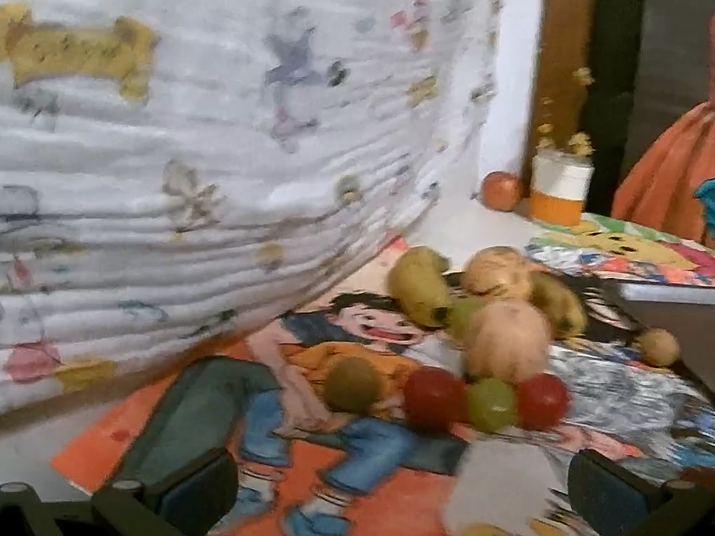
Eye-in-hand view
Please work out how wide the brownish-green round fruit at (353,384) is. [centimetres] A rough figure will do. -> Approximately 3 centimetres.
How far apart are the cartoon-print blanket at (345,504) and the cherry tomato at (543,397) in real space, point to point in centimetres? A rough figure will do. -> Approximately 11 centimetres.
